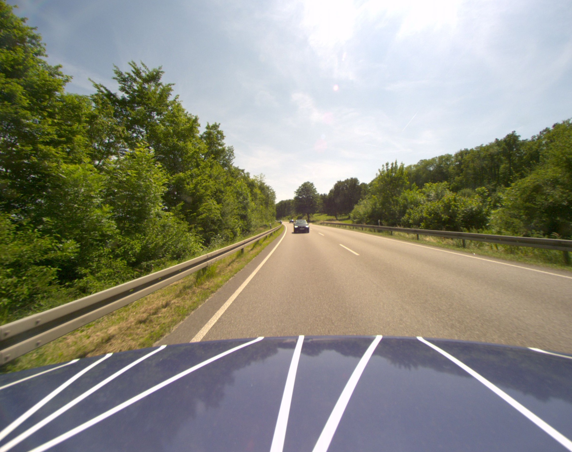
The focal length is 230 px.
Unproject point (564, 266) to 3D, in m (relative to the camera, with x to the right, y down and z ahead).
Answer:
(7.77, 1.12, 5.86)

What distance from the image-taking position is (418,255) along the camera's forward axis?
9.27 metres

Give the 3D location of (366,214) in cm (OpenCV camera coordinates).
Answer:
(1213, -176, 3330)

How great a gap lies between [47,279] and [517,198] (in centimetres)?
1892

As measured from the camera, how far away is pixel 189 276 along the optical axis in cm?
517

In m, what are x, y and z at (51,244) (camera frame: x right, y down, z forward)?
(-5.33, 0.42, 5.70)

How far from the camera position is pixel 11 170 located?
593 cm

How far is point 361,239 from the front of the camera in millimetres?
17045

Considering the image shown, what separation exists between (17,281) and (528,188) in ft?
61.0

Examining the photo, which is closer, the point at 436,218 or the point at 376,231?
the point at 436,218

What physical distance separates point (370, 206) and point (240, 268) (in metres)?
30.4

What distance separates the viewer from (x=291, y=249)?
12.9 m

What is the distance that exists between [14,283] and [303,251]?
941 centimetres

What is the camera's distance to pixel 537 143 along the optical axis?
2832 inches

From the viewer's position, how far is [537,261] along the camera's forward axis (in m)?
6.60

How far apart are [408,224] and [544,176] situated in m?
10.5

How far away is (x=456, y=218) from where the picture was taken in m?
16.5

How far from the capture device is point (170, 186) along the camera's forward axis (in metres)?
12.6

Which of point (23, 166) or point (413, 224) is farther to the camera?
point (413, 224)

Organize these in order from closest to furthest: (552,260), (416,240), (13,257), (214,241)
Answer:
(13,257), (552,260), (416,240), (214,241)

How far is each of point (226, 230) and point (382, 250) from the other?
1141 cm

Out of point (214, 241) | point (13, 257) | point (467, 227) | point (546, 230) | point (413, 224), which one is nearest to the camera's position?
point (13, 257)

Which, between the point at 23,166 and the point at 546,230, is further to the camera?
the point at 546,230
